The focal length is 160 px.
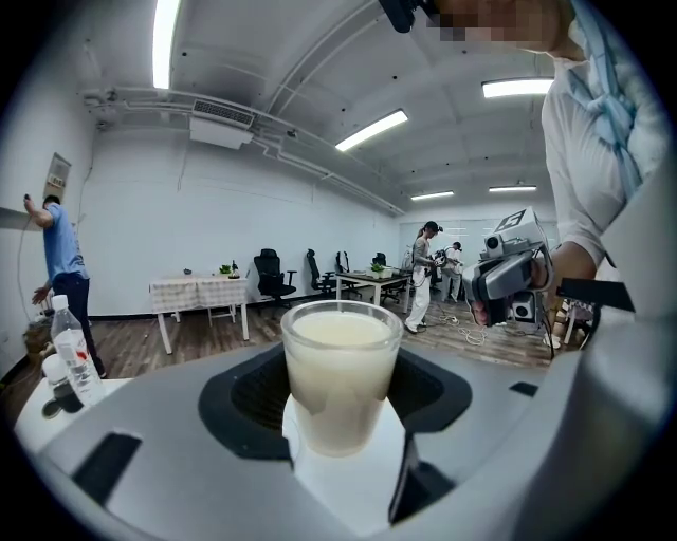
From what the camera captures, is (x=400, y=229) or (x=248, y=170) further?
(x=400, y=229)

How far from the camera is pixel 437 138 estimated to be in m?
2.565

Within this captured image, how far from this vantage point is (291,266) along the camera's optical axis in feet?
10.493

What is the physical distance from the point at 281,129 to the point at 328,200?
74.01 inches

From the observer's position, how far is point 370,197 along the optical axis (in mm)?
4197

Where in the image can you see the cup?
[342,373]

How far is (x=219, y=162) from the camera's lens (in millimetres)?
2049

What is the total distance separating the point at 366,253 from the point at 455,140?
3.749 metres

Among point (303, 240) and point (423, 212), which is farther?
point (423, 212)

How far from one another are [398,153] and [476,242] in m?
3.402

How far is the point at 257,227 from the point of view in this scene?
267.4 centimetres

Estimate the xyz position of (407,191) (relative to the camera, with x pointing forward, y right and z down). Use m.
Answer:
(5.002, 2.413, -2.704)

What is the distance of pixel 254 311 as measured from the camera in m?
2.508

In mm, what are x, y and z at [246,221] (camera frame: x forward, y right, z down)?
(2536, -1617, -845)

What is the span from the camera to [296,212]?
125.39 inches

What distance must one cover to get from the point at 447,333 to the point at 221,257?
371.4 cm

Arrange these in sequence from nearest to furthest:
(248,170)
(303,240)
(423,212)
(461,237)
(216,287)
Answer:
(216,287), (248,170), (303,240), (461,237), (423,212)

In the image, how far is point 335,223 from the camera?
3.922 metres
